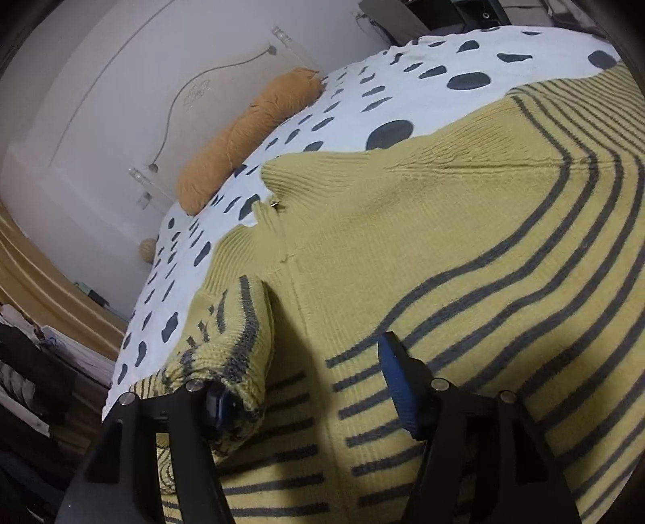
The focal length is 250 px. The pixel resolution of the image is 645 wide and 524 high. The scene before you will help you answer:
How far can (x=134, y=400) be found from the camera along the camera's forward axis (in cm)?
6.0

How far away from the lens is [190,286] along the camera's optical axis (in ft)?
1.271

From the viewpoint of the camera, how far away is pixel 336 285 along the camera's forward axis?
143 millimetres

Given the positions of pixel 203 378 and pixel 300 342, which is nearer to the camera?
pixel 203 378

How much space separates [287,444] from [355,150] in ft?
0.899

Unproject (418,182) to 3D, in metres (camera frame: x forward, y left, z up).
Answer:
(0.138, -0.062, 0.055)

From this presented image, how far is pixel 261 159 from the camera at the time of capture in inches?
26.17

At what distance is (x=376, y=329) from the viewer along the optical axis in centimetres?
11.2

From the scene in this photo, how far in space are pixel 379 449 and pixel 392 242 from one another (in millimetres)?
103

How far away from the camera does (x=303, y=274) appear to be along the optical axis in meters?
0.167

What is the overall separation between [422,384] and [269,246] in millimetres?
188

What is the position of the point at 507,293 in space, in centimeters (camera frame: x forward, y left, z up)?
(7.7, -7.5, -0.9)

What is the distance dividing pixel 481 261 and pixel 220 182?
1.012 m

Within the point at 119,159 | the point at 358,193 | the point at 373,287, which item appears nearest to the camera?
the point at 373,287

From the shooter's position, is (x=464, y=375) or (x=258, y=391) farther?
(x=258, y=391)

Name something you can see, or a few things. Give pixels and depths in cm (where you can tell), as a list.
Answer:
- gold curtain (48, 298)
- yellow sweater (423, 250): 11.5 cm
- orange pillow (246, 133): 86.0 cm

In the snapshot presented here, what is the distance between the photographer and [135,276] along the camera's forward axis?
1.518 metres

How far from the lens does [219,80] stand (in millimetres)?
1177
